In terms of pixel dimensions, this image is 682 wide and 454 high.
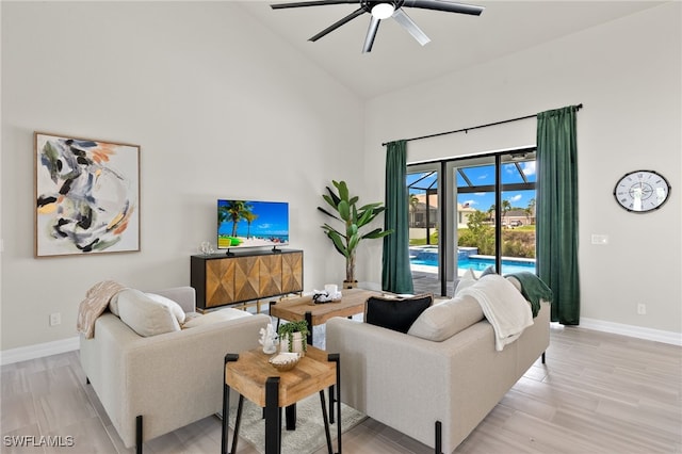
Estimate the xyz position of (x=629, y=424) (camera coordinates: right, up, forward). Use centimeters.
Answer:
(180, -124, 221)

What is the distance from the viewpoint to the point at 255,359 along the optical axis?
182 cm

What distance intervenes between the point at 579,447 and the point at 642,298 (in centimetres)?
281

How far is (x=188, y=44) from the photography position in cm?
433

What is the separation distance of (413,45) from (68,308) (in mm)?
5228

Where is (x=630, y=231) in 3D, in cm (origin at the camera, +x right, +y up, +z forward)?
(326, -5, 397)

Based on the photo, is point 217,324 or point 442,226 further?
point 442,226

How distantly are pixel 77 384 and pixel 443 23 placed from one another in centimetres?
531

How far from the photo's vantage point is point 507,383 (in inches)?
88.8

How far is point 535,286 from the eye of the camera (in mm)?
2822

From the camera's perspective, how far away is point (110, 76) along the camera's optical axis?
372 cm

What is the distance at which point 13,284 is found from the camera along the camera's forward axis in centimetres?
323

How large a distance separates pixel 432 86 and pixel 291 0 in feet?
8.17

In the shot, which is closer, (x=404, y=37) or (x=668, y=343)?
(x=668, y=343)

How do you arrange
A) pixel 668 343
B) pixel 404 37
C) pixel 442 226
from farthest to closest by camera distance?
pixel 442 226 > pixel 404 37 > pixel 668 343

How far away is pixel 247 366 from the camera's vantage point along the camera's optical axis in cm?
174

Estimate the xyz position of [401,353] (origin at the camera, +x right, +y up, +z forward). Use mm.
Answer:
(310, -650, 1816)

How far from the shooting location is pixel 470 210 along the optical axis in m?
5.49

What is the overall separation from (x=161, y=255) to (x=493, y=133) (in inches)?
184

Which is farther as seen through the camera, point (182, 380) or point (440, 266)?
point (440, 266)

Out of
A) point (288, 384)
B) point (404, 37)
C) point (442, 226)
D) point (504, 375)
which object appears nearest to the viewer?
point (288, 384)

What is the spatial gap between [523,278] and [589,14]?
336cm

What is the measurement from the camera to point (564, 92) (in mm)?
4391
